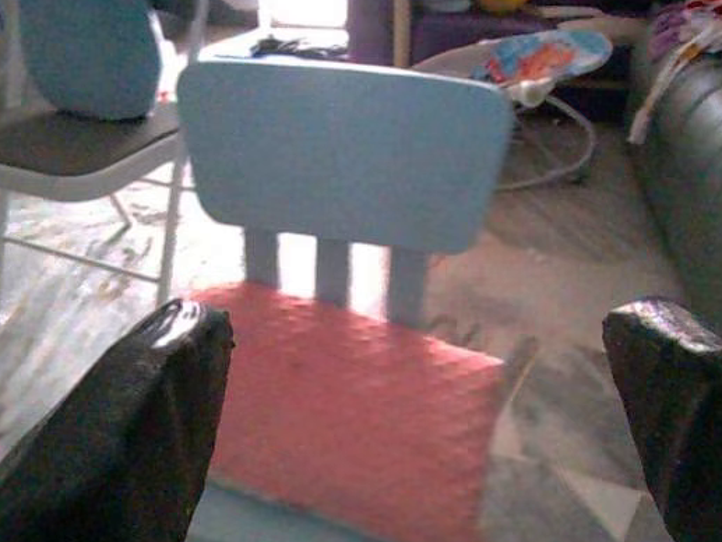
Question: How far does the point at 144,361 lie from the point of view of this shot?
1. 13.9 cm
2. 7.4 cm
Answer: 2

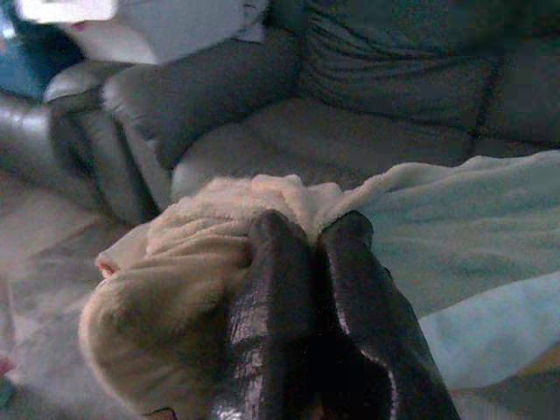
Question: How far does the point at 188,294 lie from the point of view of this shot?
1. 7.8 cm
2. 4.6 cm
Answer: 1

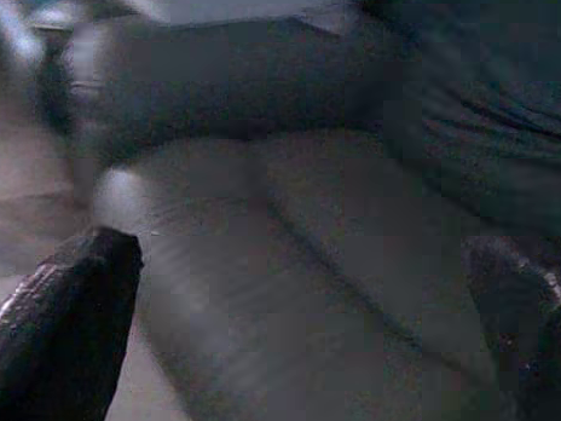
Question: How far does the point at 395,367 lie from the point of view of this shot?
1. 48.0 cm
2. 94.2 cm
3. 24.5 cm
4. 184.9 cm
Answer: 1

